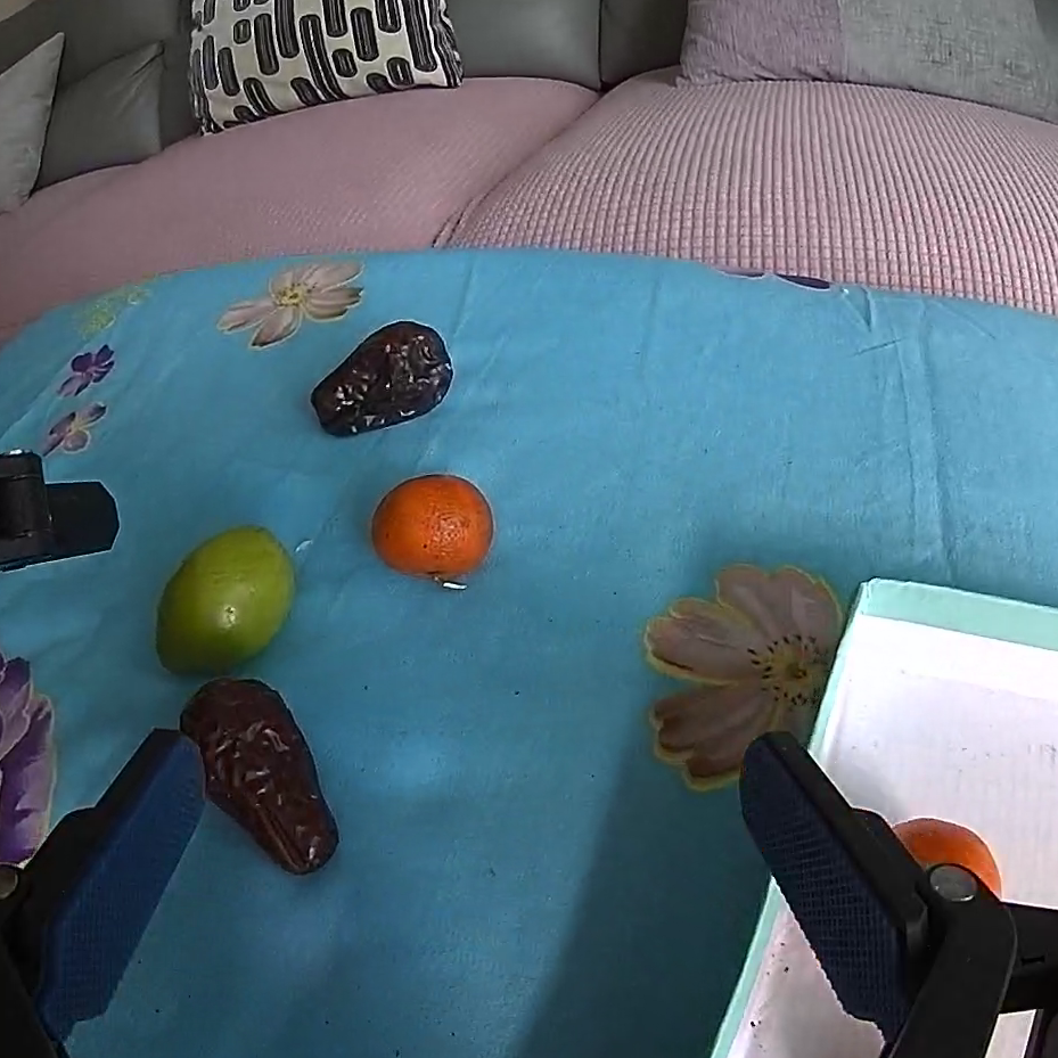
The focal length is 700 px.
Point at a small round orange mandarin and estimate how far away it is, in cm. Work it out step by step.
Pixel: (434, 525)
Edge pixels: (375, 510), (492, 540)
Apparent span = √((492 − 375)² + (540 − 510)²) = 121 px
Actual span ≈ 3.5 cm
Depth = focal length × actual span ÷ apparent span = 700 × 3.5 ÷ 121 = 20.2 cm
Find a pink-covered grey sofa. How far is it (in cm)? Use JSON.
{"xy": [870, 195], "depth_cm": 32.5}
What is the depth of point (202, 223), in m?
0.528
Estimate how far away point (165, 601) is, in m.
0.201
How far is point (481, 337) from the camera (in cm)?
29.4
